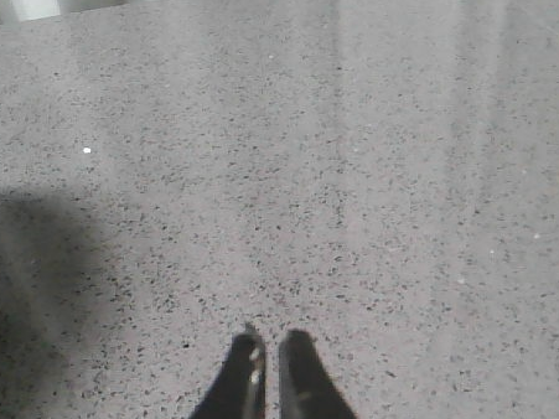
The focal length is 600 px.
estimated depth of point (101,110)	436 millimetres
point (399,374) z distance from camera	248 millimetres
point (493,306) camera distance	270 millimetres
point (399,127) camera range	385 millimetres
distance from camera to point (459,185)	336 millimetres
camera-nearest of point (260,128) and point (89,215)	Point (89,215)
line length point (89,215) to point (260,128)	124 millimetres
